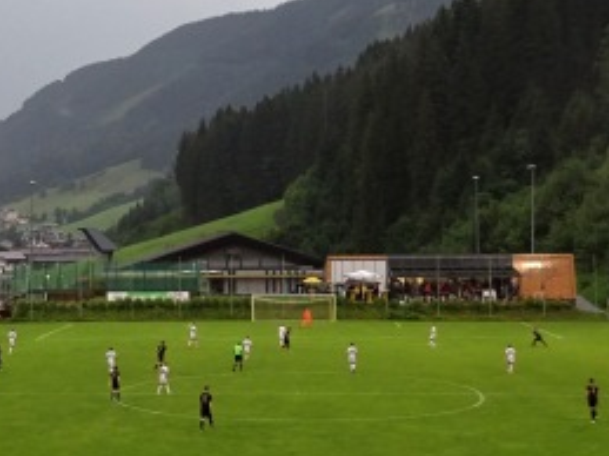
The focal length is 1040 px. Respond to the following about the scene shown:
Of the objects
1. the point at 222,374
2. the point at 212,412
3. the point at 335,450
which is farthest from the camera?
the point at 222,374

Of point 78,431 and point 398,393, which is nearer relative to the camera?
point 78,431

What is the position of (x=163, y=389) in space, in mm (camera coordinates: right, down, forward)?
(-6291, 7174, 45757)

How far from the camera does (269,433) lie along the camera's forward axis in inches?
1417

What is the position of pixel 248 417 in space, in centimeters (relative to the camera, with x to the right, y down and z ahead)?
(-217, 717, 3933)

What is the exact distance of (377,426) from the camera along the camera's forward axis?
37.7m

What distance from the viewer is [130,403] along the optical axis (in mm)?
42944

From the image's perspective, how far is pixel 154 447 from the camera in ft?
110

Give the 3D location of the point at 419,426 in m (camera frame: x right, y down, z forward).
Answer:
(4.05, 7.11, 37.82)

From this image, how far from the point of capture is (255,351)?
6285 cm

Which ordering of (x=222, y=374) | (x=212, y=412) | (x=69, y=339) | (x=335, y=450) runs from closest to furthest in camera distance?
(x=335, y=450) → (x=212, y=412) → (x=222, y=374) → (x=69, y=339)

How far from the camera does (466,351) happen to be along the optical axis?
64.6 metres

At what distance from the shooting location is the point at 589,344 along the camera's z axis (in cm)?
7001

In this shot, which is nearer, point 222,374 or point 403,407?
point 403,407

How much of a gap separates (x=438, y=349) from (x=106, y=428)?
3271 centimetres

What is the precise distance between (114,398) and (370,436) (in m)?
12.6

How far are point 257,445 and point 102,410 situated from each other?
9691mm

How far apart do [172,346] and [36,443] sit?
3242cm

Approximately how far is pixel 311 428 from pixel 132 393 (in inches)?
459

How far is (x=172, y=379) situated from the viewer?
50302mm

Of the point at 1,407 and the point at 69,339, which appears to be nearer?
the point at 1,407

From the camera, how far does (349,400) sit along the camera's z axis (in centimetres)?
4357

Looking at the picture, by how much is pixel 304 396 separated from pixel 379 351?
64.4 ft
